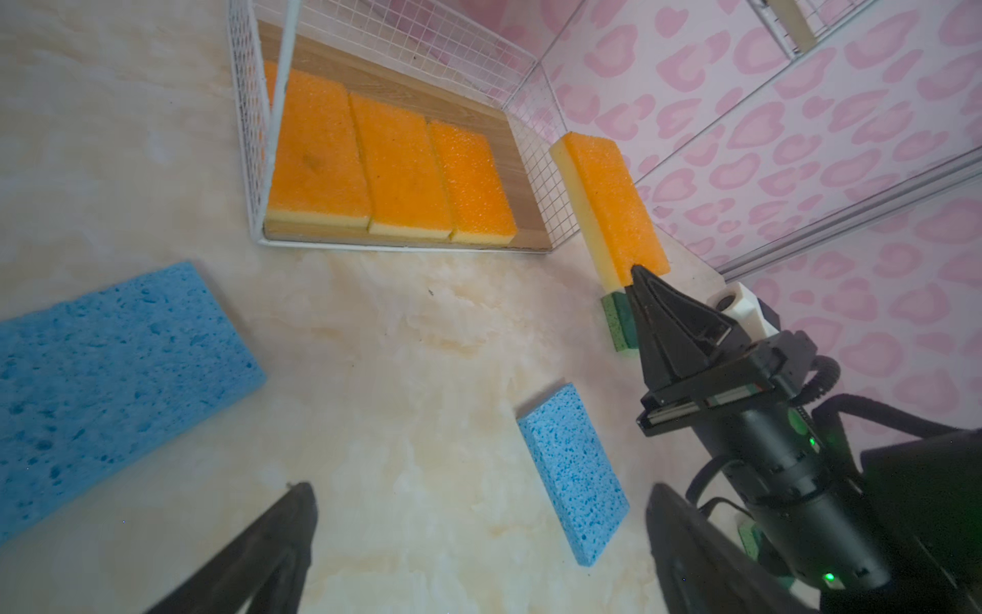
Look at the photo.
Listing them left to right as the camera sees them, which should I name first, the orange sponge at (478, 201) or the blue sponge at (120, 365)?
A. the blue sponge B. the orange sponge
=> A. the blue sponge
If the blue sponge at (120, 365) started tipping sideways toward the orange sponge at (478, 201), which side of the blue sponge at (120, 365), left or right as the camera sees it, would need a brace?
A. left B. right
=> B. right
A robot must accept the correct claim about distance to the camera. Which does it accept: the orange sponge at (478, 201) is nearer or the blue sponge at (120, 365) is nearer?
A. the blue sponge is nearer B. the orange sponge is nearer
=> A. the blue sponge is nearer
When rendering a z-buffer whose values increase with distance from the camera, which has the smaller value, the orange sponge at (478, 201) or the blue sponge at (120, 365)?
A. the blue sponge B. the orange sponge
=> A. the blue sponge
